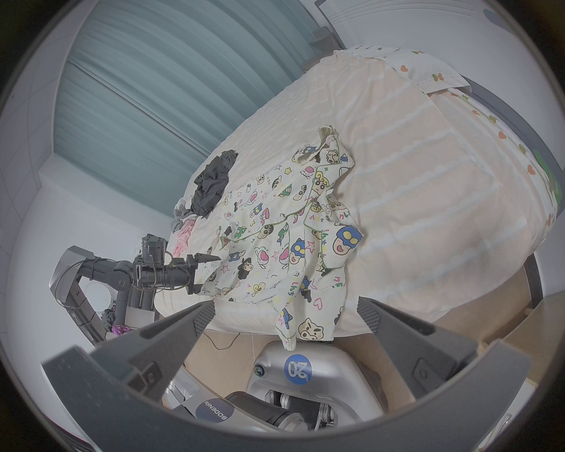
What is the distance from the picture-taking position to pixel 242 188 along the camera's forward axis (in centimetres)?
56.8

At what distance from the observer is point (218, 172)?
777 millimetres

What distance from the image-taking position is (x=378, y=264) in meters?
0.21

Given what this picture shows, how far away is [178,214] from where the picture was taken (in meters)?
0.76

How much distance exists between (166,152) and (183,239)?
58.18 inches

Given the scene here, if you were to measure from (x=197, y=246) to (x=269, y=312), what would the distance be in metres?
0.54

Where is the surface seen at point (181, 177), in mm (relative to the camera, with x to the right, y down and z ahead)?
(-1415, -675, 1839)

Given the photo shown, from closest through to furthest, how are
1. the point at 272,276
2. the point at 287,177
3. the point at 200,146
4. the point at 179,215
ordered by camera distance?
1. the point at 272,276
2. the point at 287,177
3. the point at 179,215
4. the point at 200,146

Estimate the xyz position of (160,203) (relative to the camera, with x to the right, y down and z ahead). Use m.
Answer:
(-2.086, -0.377, 2.162)

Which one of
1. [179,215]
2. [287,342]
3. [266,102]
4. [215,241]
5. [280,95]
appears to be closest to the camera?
[287,342]

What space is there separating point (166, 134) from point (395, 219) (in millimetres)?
2105

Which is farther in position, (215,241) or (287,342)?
(215,241)

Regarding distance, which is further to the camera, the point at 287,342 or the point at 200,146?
the point at 200,146

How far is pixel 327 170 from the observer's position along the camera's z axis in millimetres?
294

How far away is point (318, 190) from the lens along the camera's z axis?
1.002ft

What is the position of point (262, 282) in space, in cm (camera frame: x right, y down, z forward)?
(-4.5, 13.0, 33.4)

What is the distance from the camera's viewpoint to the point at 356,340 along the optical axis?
1.507ft

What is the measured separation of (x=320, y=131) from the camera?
1.129 feet

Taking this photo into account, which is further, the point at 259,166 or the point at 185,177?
the point at 185,177

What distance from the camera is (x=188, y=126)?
1.30 m

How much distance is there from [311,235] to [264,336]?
760 mm

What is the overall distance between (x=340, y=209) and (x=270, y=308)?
0.25 metres

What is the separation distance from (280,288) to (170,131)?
6.465ft
